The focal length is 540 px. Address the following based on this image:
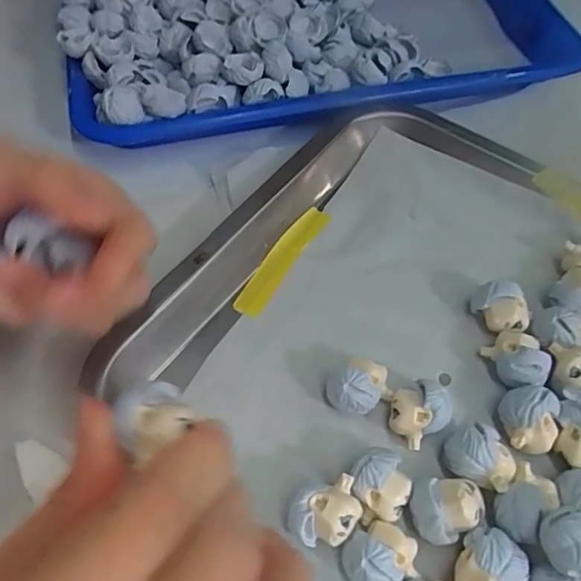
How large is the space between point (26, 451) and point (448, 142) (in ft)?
0.904

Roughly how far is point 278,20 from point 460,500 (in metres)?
0.292

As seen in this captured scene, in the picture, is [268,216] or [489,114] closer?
[268,216]

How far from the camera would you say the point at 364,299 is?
28.1 cm

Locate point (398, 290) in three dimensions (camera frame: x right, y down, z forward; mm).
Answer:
(57, 0, 287)

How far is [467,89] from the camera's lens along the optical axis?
0.356 m

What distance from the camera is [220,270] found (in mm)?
272

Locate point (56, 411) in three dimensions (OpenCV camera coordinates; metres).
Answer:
(-0.104, 0.053, 0.240)

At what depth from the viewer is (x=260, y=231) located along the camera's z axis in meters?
0.291

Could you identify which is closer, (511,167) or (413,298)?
(413,298)

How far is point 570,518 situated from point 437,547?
51 mm

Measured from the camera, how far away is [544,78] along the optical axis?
1.196ft

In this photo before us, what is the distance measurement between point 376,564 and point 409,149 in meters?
0.229

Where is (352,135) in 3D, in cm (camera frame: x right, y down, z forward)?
(3.7, -9.2, 32.1)

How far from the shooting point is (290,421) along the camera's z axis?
24.3 centimetres

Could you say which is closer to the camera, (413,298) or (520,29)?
(413,298)

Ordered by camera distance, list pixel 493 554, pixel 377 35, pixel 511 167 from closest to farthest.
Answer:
1. pixel 493 554
2. pixel 511 167
3. pixel 377 35

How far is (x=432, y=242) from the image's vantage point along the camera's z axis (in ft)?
0.994

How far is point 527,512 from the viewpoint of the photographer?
0.208m

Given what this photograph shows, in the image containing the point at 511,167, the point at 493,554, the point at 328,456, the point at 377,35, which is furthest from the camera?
the point at 377,35

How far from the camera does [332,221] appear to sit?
0.997ft

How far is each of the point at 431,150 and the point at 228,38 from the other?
0.141m

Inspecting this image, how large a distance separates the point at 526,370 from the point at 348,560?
11.3 cm
